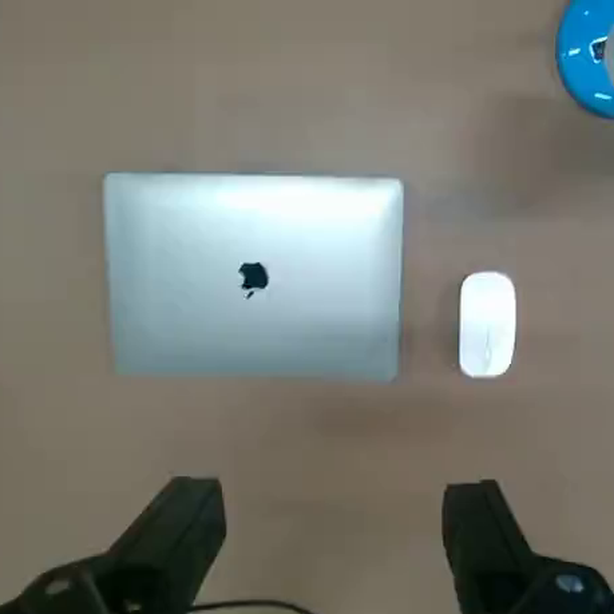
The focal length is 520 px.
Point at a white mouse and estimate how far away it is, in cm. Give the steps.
Location: (488, 325)
Opposite edges: (487, 272), (487, 377)
Span in pixels = 377 - 272 = 105 px
Actual span ~ 11.4 cm
Depth = focal length * actual span / span in pixels = 520 * 11.4 / 105 = 56.5 cm
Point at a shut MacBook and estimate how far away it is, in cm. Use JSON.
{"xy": [256, 277], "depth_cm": 54.0}
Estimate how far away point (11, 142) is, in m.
0.522
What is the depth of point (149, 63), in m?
0.512
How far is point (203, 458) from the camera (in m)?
0.580
